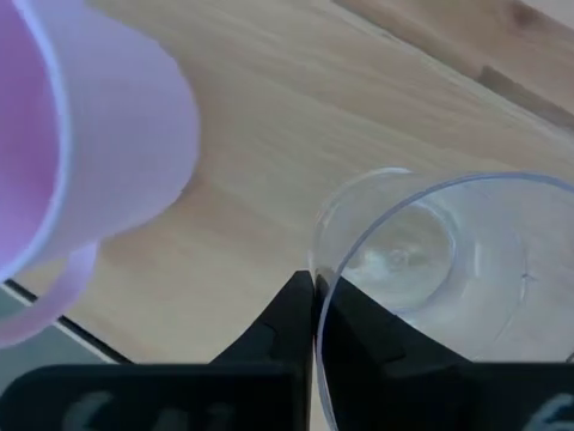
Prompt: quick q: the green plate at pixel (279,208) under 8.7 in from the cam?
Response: The camera can't see the green plate from here.

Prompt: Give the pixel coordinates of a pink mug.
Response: (32,132)

